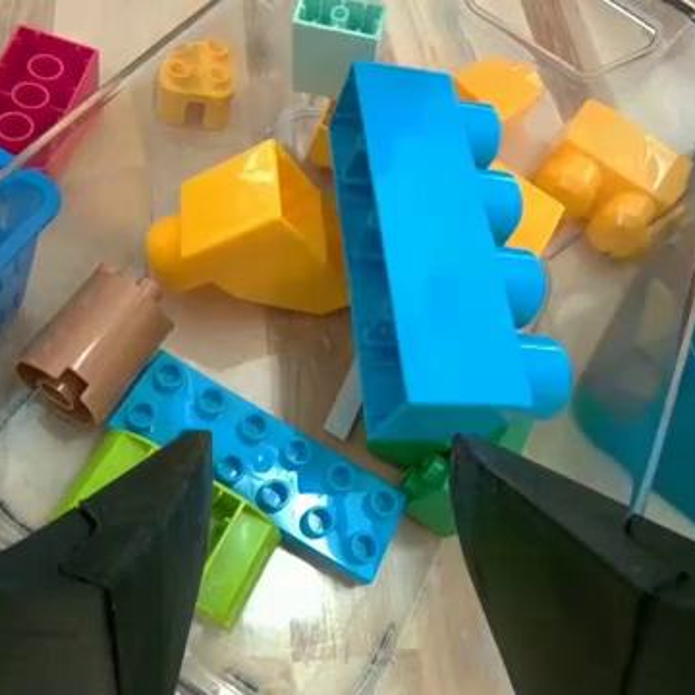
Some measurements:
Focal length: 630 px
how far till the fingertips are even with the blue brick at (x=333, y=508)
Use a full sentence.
Ignoring sideways offset, the blue brick at (x=333, y=508) is ahead of the fingertips along the approach axis by 7.5 centimetres.
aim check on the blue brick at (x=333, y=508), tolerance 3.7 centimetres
no
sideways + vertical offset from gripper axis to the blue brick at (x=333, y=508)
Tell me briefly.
It's 0.8 centimetres to the right and 6.2 centimetres down.
